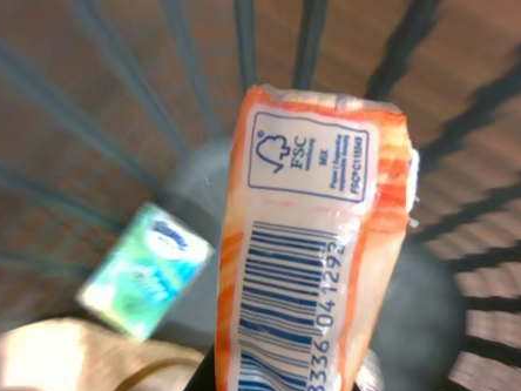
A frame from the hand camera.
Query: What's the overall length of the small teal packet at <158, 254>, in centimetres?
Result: 7.5 cm end to end.
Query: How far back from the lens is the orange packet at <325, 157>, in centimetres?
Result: Depth: 5.9 cm.
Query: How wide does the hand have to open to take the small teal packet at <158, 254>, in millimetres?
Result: I'd put it at 51 mm.
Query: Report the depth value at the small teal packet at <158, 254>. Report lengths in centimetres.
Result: Around 24.5 cm.
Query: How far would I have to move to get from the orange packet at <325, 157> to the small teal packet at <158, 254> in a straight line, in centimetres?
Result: Around 20.5 cm.
